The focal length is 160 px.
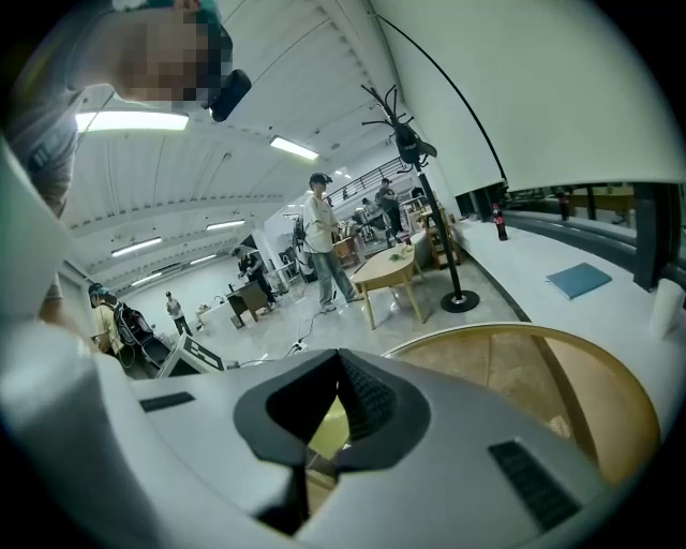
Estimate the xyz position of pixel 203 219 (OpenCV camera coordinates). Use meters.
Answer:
(-3.626, -1.404, 3.392)

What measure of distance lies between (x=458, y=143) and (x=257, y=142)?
2665 millimetres

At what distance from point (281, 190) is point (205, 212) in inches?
84.03

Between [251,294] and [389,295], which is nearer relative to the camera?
[389,295]

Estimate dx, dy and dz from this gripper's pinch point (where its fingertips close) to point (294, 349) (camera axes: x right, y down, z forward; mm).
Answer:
(-451, 695, 1362)

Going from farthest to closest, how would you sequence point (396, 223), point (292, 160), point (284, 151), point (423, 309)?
point (396, 223)
point (292, 160)
point (284, 151)
point (423, 309)

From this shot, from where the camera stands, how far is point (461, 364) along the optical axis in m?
0.313

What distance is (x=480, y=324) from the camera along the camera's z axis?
31.4cm

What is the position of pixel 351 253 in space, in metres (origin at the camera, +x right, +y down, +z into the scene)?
(0.265, -0.512, 4.322)

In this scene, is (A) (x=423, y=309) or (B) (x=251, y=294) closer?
(A) (x=423, y=309)

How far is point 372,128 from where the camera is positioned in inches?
113.16

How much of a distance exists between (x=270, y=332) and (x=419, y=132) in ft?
12.659

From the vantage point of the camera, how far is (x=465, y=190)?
1430mm

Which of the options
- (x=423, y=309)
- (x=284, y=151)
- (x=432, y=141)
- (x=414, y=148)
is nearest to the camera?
(x=414, y=148)

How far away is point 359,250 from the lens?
4453mm

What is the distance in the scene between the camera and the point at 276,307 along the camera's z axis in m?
3.550

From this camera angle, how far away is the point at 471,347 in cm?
31.5

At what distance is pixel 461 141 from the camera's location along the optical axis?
95.8 centimetres

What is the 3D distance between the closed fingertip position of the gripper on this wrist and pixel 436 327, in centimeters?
113.7

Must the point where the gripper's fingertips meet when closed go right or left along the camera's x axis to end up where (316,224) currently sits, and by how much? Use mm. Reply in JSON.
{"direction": "left", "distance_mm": 263}

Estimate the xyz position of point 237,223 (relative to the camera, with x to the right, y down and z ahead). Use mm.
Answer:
(-2963, -1403, 4078)

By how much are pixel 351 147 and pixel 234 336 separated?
4.872 metres

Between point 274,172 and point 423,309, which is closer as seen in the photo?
point 423,309

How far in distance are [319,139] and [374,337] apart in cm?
361.5

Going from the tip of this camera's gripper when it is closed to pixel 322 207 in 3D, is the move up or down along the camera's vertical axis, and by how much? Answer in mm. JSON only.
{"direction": "up", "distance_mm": 814}

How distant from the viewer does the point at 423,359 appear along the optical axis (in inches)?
14.16

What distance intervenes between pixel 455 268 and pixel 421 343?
3.013 ft
